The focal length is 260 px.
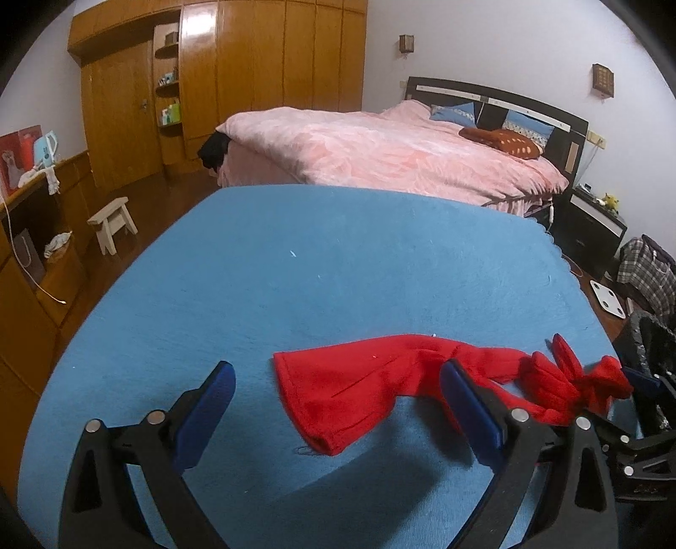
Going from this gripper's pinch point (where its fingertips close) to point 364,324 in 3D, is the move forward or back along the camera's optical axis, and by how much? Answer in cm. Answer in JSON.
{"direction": "forward", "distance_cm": 5.9}

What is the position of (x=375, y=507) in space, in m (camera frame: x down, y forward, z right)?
(0.110, 0.094, 0.019)

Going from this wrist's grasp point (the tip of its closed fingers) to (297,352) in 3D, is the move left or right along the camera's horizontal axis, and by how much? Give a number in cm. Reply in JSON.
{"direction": "left", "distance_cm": 2.4}

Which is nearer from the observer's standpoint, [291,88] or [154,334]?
[154,334]

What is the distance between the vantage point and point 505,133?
122.1 cm

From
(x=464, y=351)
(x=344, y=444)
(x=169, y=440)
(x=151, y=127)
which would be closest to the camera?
(x=169, y=440)

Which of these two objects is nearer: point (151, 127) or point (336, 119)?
point (336, 119)

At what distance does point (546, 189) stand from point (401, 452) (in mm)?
1473

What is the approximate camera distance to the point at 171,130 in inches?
79.54

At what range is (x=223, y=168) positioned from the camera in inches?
53.59

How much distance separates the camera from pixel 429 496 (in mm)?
96

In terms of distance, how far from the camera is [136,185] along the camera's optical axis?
7.164 ft

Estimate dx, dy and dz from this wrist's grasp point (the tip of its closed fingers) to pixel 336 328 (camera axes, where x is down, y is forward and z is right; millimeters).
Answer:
(-6, 54, -1)

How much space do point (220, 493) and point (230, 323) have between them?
0.403ft

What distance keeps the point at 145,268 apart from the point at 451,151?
0.85 meters

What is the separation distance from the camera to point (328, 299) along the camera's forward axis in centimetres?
20.7

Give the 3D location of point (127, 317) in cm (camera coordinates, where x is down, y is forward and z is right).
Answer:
(2.7, 17.8, -19.3)

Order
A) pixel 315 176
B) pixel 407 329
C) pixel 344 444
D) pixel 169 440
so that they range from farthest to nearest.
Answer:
1. pixel 315 176
2. pixel 407 329
3. pixel 344 444
4. pixel 169 440

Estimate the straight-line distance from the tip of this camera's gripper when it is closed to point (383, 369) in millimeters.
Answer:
33

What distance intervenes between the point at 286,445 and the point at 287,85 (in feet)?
10.71

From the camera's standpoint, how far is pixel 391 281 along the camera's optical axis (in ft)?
0.74

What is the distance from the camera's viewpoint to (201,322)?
7.17 inches

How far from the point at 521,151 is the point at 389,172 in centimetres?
132.5

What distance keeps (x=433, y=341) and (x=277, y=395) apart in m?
0.11

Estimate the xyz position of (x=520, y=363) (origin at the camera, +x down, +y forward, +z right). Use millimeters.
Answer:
(55, 147, 131)

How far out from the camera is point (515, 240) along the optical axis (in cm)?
31.4
